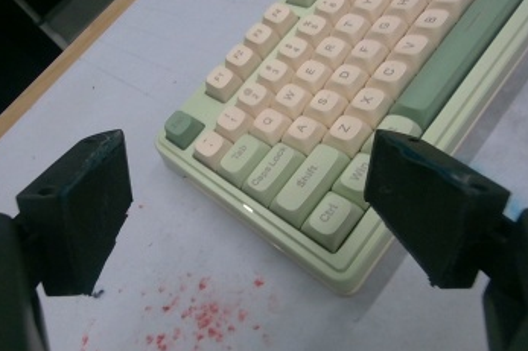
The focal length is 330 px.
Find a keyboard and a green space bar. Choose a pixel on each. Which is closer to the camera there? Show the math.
Keyboard: at (353, 61), depth ≈ 17.6 cm
Green space bar: at (426, 93), depth ≈ 15.0 cm
Comparison: 15.0 < 17.6
Answer: green space bar
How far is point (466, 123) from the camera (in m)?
0.150
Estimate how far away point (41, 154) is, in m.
0.308
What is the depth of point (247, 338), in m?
0.156
